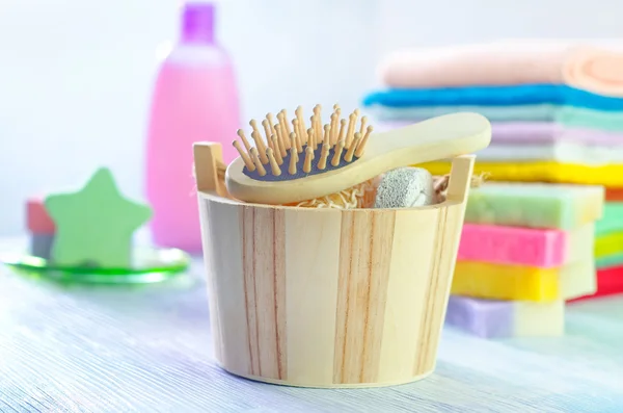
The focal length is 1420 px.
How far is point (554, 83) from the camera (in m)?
1.097
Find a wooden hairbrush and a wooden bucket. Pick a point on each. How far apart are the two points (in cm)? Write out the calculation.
Wooden hairbrush: at (340, 153), depth ~ 85.6 cm
Wooden bucket: at (327, 285), depth ~ 84.4 cm
Difference in the image plane ~ 7.9 cm
Depth difference = 85.6 - 84.4 = 1.2 cm
Straight-line distance = sqrt(difference in the image plane**2 + depth difference**2) = sqrt(7.9**2 + 1.2**2) = 8.0 cm
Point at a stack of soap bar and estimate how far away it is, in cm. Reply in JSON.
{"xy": [523, 258], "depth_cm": 102.1}
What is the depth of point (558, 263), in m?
1.025
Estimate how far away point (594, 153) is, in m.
1.146
